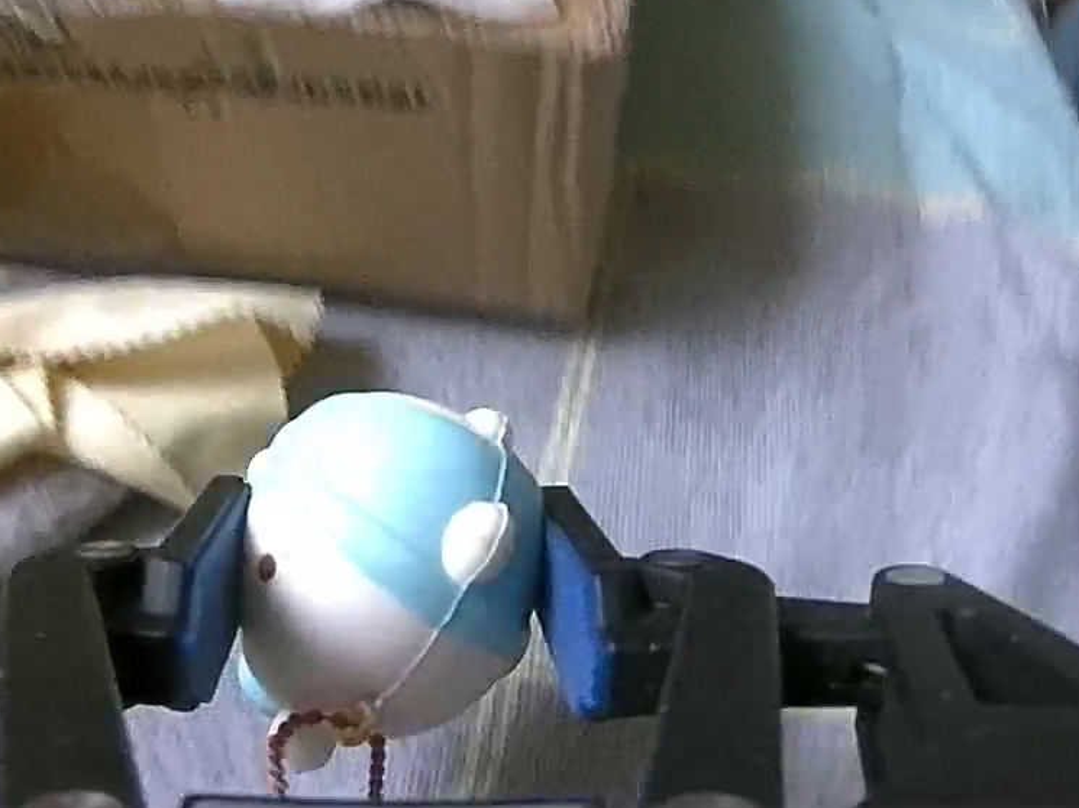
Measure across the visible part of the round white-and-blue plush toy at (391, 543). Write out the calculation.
True size: about 4.2 cm
Opposite edges: (384, 737), (398, 394)
Apparent size = sqrt((398 - 384)^2 + (737 - 394)^2) = 343 px
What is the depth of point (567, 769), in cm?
17.7
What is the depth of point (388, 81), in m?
0.215
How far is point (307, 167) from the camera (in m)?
0.235
